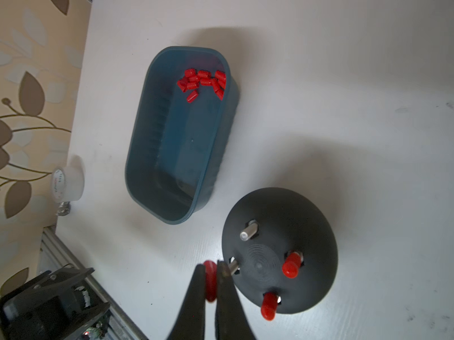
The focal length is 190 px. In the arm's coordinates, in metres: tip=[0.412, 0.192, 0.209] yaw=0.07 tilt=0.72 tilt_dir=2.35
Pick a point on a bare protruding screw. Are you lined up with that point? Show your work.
Bare protruding screw: pixel (247, 233)
Where the gripper would land, going straight down: (258, 232)
Error right in the image: about -0.007 m
Error up in the image: about 0.000 m
Image right, in the arm's axes = (cos(yaw), sin(yaw)) = (cos(0.07), sin(0.07)) = (0.998, 0.070)
Image up, in the arm's axes = (-sin(yaw), cos(yaw)) = (-0.070, 0.998)
Move = error right * image right + error up * image up = -0.007 * (0.998, 0.070) + 0.000 * (-0.070, 0.998) = (-0.007, 0.000) m
Goal = tip + move = (0.412, 0.192) + (-0.007, 0.000) = (0.405, 0.192) m
Distance to move = sqrt((-0.007)^2 + 0.000^2) = 0.007 m
Lined up (within 0.02 m)? 0.007 < 0.02, so yes
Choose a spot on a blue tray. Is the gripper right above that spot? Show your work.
Blue tray: pixel (179, 136)
Where the gripper would land, going straight down: (258, 232)
Error right in the image: about -0.182 m
Error up in the image: about 0.122 m
Image right, in the arm's axes = (cos(yaw), sin(yaw)) = (cos(0.07), sin(0.07)) = (0.998, 0.070)
Image up, in the arm's axes = (-sin(yaw), cos(yaw)) = (-0.070, 0.998)
Move = error right * image right + error up * image up = -0.182 * (0.998, 0.070) + 0.122 * (-0.070, 0.998) = (-0.190, 0.109) m
Goal = tip + move = (0.412, 0.192) + (-0.190, 0.109) = (0.222, 0.301) m
Distance to move = sqrt((-0.190)^2 + 0.109^2) = 0.219 m
Lined up (within 0.02 m)? 0.219 >= 0.02, so no
